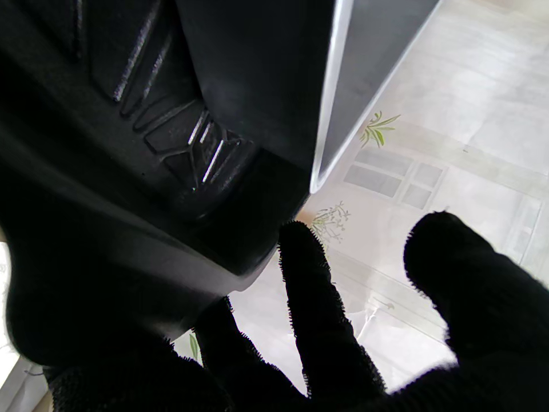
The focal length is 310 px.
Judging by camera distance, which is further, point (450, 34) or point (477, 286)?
point (450, 34)

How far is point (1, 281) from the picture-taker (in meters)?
0.316

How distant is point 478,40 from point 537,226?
38.7 cm

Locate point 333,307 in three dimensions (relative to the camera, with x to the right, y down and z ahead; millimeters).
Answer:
(21, 36, 111)

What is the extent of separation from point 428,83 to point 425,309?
0.414 meters

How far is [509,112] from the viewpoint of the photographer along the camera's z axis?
0.548 meters

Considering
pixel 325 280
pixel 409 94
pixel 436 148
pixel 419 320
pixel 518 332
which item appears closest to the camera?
pixel 518 332

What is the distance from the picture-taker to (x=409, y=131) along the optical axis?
56.5 cm

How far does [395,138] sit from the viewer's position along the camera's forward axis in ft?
1.863

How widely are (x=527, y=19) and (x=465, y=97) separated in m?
0.242

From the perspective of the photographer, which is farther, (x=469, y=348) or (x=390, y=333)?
(x=390, y=333)

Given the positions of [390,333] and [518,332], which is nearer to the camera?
[518,332]

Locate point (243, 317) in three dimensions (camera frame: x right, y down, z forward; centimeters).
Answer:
(-5.3, 19.4, 54.2)

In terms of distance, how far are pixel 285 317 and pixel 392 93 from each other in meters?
0.461

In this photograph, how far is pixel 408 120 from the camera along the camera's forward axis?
57.5cm

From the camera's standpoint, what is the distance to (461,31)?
629mm

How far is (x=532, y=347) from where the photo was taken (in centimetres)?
5.3

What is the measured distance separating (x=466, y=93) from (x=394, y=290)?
38.9cm

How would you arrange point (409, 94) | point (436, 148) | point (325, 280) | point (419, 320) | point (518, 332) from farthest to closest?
point (409, 94)
point (436, 148)
point (419, 320)
point (325, 280)
point (518, 332)

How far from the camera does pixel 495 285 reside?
0.210ft

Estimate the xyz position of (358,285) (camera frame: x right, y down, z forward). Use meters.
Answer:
(0.133, 0.126, 0.497)

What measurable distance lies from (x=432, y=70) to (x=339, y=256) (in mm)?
406

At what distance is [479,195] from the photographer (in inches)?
19.69
